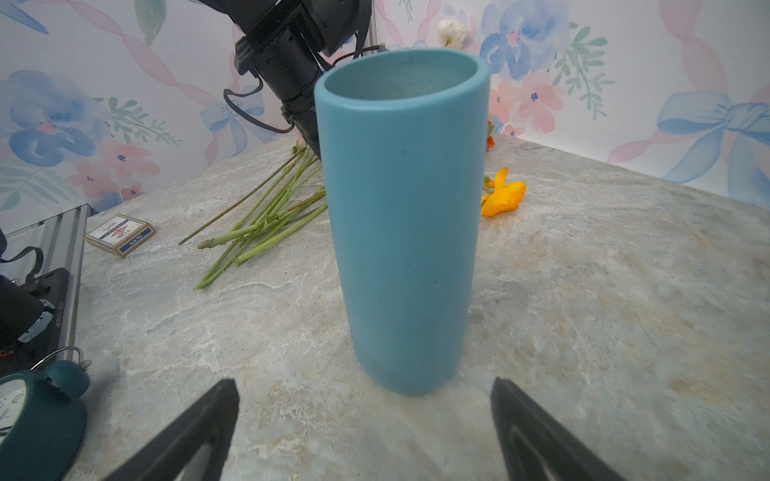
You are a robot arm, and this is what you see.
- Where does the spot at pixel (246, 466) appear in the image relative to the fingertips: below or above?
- below
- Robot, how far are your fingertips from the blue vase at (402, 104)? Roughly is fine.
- 4 in
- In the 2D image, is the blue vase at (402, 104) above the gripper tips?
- yes
